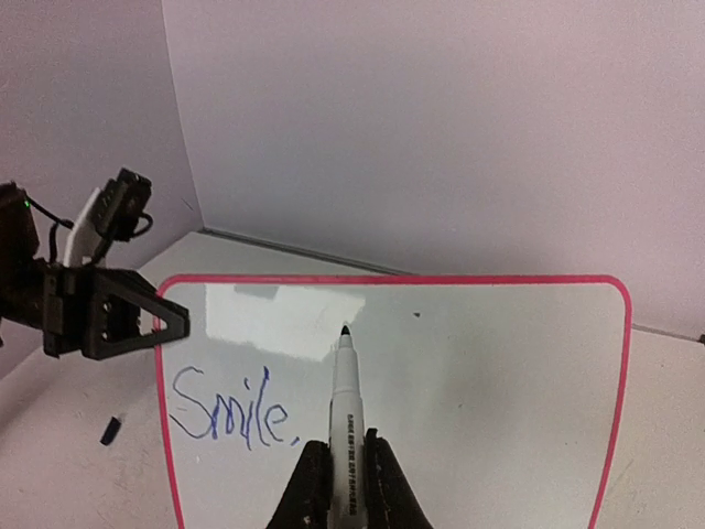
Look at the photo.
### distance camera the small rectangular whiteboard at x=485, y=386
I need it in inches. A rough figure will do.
Roughly 9 inches.

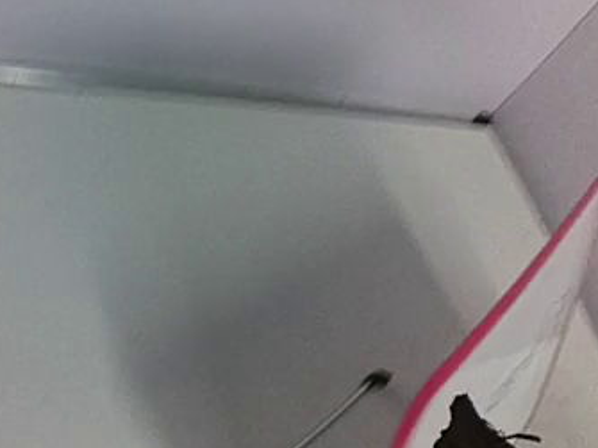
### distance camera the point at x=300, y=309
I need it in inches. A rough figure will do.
Roughly 20 inches.

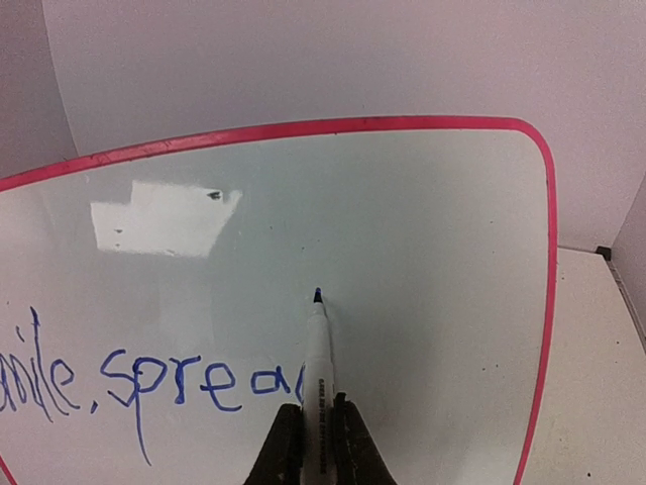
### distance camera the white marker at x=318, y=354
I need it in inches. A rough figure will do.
Roughly 4 inches.

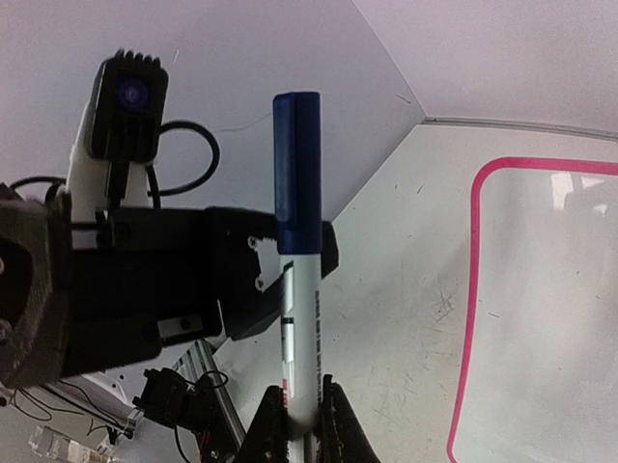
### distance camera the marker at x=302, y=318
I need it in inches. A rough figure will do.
Roughly 3 inches.

